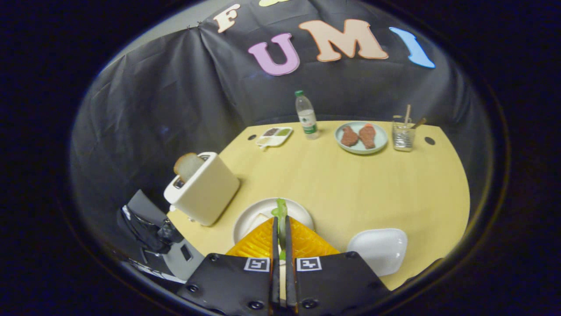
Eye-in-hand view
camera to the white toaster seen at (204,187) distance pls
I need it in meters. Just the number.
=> 0.348
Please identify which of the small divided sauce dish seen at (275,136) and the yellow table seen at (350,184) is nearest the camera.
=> yellow table
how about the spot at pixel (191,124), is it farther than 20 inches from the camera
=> Yes
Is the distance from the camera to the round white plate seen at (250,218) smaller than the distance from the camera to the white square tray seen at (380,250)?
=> No
